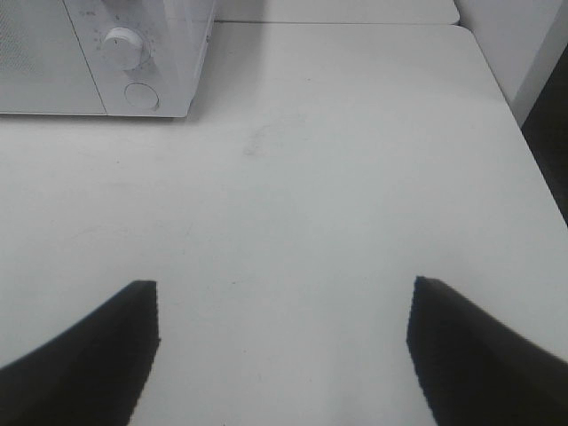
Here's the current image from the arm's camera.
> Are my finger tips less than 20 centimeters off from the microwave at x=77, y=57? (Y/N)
N
